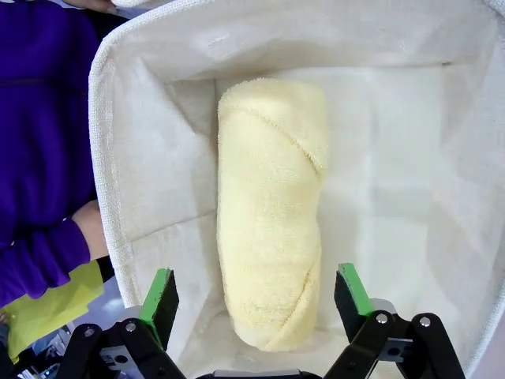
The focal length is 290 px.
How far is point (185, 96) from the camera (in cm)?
21.0
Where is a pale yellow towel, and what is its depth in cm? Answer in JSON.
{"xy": [272, 214], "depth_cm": 18.7}
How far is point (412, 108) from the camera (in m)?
0.190
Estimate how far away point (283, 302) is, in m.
0.202
